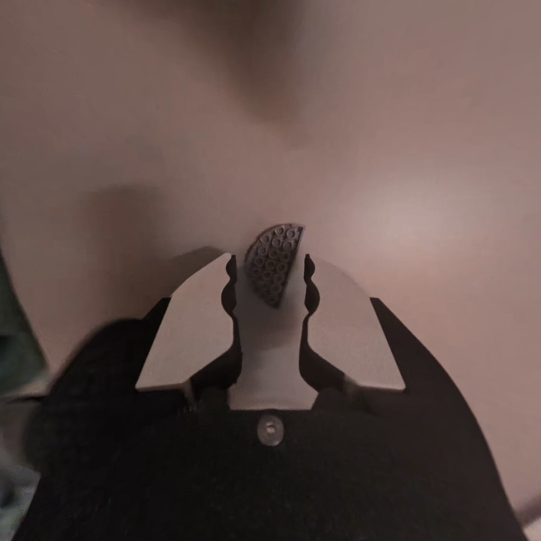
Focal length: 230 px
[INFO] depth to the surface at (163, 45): 136 mm
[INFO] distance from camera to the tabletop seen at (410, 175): 148 mm
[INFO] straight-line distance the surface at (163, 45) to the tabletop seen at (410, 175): 172 mm
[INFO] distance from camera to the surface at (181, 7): 132 mm
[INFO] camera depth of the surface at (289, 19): 131 mm
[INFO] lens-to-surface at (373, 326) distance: 80 mm
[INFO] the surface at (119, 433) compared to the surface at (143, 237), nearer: the surface at (119, 433)
